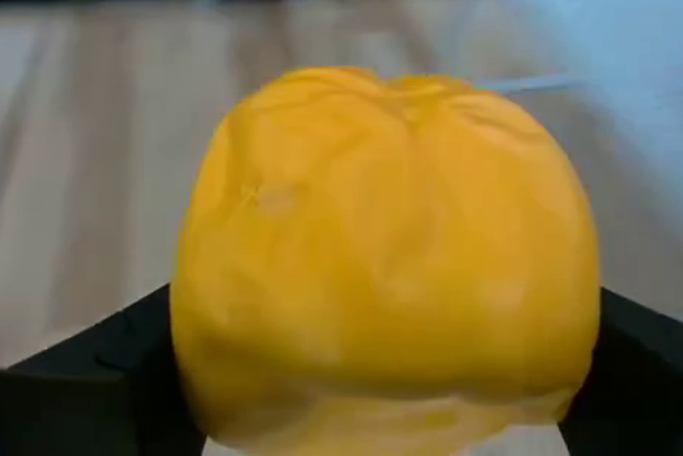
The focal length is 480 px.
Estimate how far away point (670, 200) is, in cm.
38.9
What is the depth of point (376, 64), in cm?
48.2
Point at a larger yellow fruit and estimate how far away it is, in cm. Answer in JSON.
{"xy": [385, 292], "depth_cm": 6.5}
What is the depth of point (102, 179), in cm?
35.9
